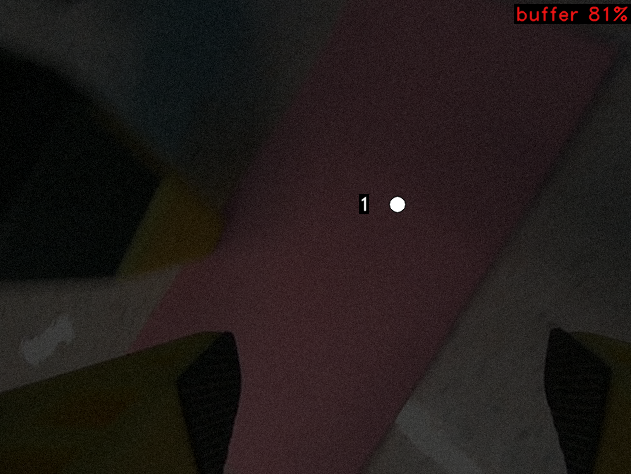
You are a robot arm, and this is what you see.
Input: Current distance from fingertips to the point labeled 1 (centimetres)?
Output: 9.4 centimetres
